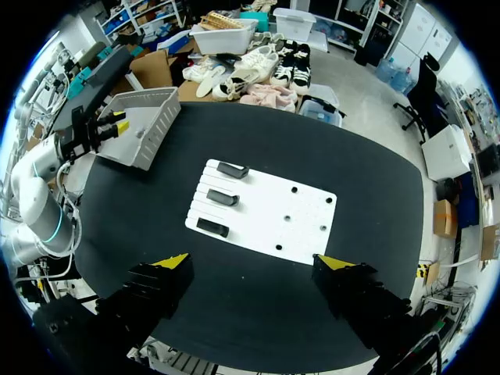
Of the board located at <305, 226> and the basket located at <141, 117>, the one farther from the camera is the basket.
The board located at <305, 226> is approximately 16.0 centimeters in width.
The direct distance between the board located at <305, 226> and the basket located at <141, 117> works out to 60.0 centimeters.
